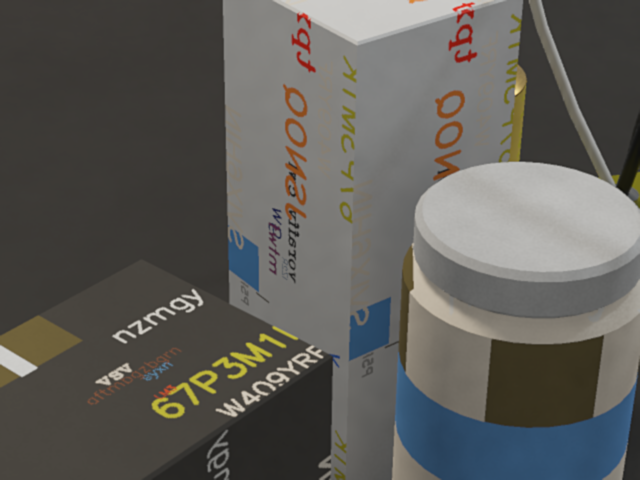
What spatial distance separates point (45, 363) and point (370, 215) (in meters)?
0.156

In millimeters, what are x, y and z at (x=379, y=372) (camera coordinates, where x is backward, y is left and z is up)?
(-510, -20, -45)

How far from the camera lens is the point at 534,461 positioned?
16.90 inches

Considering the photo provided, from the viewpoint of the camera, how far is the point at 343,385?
1.658ft

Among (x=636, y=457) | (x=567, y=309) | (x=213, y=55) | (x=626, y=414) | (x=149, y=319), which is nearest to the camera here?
(x=149, y=319)

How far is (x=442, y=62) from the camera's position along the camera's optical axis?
1.525ft

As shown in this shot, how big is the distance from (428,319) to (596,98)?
1.473 ft

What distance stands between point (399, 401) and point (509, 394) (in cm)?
4.7

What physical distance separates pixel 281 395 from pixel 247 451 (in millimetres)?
15

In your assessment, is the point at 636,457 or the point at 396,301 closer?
the point at 396,301

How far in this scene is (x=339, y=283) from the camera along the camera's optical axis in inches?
19.20

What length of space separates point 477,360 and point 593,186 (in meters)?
0.067

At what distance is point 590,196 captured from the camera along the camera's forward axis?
0.437 m

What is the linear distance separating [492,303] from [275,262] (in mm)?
125

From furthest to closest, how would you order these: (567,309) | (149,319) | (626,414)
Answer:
(626,414), (567,309), (149,319)

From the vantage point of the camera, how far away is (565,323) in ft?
1.345

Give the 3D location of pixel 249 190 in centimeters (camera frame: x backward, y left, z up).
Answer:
(-51.6, 2.4, 1.7)

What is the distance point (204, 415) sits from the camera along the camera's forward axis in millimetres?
329

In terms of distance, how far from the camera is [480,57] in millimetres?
474

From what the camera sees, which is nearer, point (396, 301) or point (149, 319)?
point (149, 319)

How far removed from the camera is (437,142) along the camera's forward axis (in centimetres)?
47.9

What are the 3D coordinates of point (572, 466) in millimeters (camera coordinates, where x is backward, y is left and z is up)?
(-433, -72, -65)
